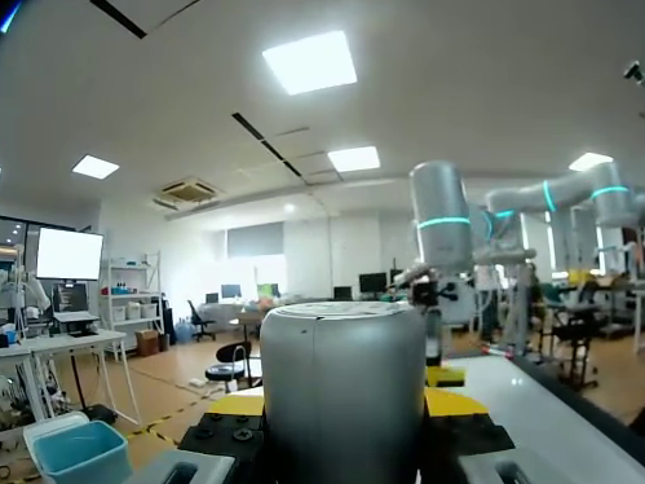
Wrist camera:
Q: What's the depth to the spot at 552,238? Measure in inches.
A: Its depth is about 139.8 in.
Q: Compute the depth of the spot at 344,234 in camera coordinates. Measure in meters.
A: I'd estimate 5.177 m.
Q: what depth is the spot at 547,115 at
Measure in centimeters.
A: The camera is 195.8 cm from the spot at 547,115.
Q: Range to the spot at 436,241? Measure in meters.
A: Roughly 0.428 m.
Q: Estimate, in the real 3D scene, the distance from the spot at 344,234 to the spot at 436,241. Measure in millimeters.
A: Roughly 4757 mm.
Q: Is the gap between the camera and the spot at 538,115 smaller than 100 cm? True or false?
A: false
